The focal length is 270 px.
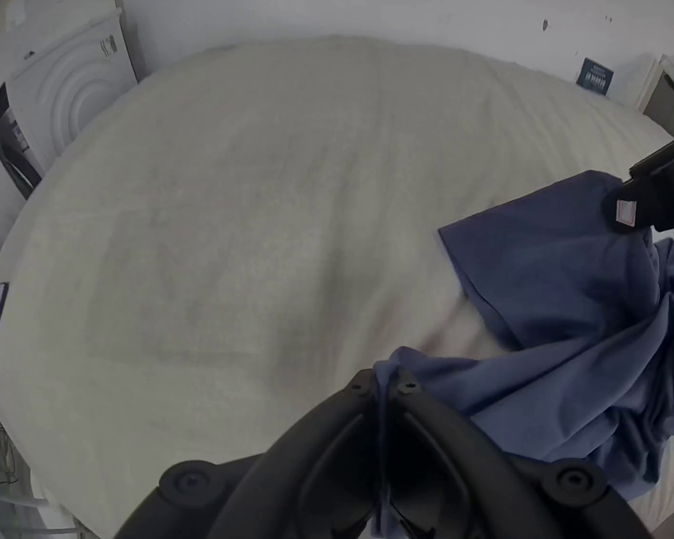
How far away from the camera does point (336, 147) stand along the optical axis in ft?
0.937

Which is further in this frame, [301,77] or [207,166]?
[301,77]

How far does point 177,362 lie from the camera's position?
178 mm

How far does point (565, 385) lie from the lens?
0.107m

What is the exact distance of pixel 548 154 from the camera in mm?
273

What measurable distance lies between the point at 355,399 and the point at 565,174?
37.1 centimetres

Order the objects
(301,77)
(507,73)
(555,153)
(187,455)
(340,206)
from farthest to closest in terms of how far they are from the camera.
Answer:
(507,73) > (301,77) > (555,153) > (340,206) > (187,455)

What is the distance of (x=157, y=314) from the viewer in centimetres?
19.9

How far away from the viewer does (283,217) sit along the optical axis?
237 millimetres

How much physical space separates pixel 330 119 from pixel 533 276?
301 millimetres

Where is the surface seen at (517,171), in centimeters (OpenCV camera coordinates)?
(20.5, -11.4, 25.4)

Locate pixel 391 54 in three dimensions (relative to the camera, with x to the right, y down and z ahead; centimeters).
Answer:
(11.2, -52.3, 51.7)

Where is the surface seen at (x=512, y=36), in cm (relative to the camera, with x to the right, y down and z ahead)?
(57.1, -82.5, 57.0)

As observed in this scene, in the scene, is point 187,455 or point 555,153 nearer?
point 187,455

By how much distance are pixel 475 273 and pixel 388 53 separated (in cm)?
63.1

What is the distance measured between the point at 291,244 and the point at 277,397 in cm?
11.7

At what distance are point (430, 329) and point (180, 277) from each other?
0.674 ft

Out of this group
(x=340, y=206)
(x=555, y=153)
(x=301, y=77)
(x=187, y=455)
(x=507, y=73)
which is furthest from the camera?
(x=507, y=73)

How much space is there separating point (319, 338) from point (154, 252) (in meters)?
0.186

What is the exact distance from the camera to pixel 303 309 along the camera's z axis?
0.192 metres

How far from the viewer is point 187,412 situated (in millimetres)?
160

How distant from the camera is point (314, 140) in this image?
0.974 feet

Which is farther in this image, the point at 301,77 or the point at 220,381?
the point at 301,77
